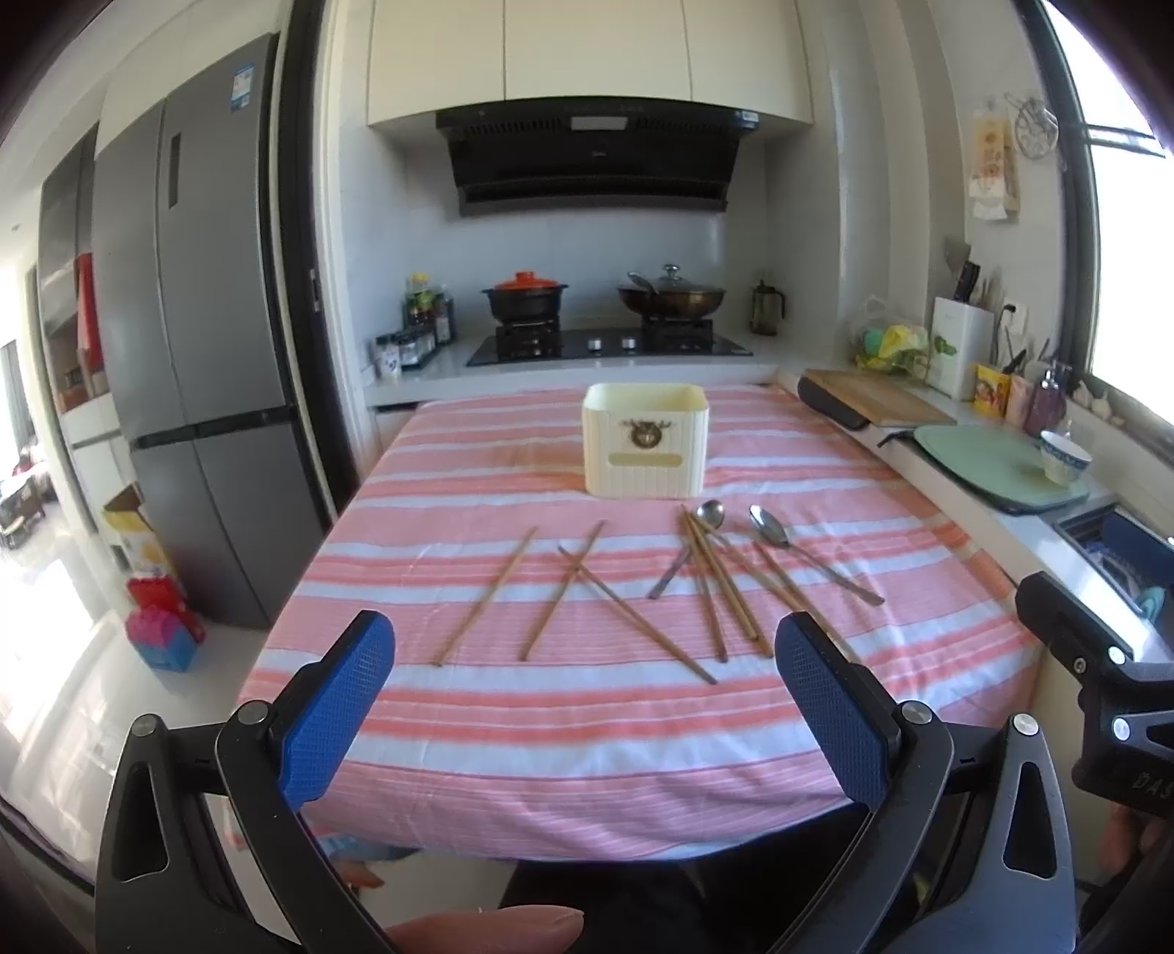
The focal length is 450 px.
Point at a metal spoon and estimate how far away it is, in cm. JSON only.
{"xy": [772, 531], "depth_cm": 50.1}
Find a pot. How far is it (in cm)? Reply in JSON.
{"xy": [670, 299], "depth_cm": 112.3}
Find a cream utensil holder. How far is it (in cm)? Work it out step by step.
Pixel: (646, 435)
Endpoints: (583, 441), (706, 441)
Size in the image = 706 - 583 = 123 px
Actual size ≈ 15.8 cm
Depth = focal length · actual size / size in the image = 450 · 15.8 / 123 = 57.8 cm
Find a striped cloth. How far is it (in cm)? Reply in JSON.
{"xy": [585, 750], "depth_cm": 28.9}
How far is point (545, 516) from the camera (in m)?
0.57
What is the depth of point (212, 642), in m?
1.21
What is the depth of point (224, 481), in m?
1.01
